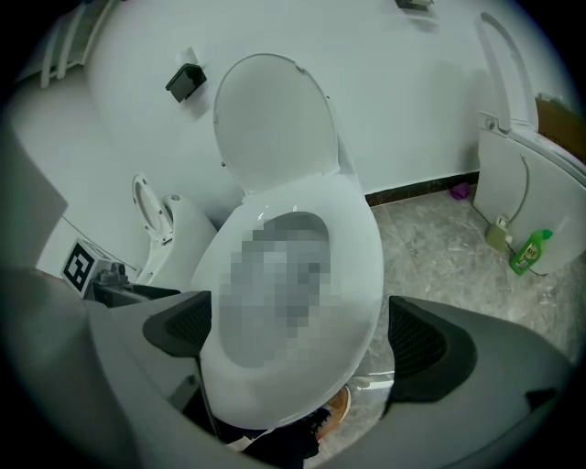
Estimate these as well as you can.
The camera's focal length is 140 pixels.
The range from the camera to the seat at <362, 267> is 14.1 centimetres.
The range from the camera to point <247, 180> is 42.0 centimetres.
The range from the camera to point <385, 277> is 47.2 centimetres.
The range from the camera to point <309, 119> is 30.0 centimetres.
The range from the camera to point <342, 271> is 15.6 centimetres.
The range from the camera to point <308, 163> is 36.3 centimetres.
